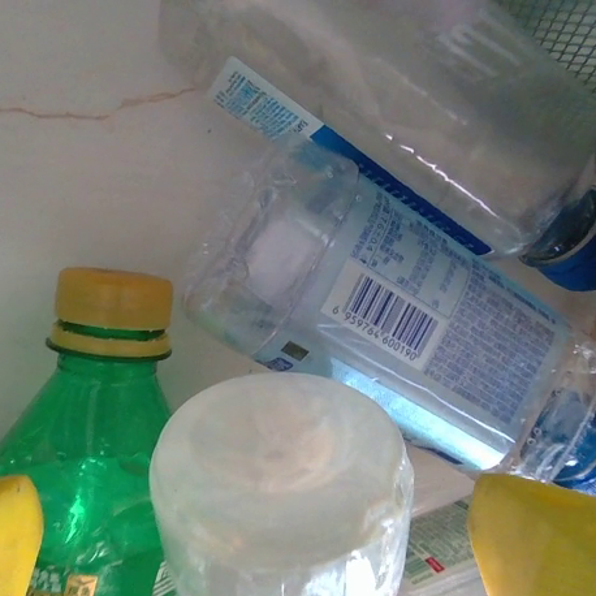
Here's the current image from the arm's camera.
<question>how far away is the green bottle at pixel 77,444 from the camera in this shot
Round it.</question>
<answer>12 centimeters</answer>
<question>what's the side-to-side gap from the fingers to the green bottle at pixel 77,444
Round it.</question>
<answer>Left 4 centimeters</answer>
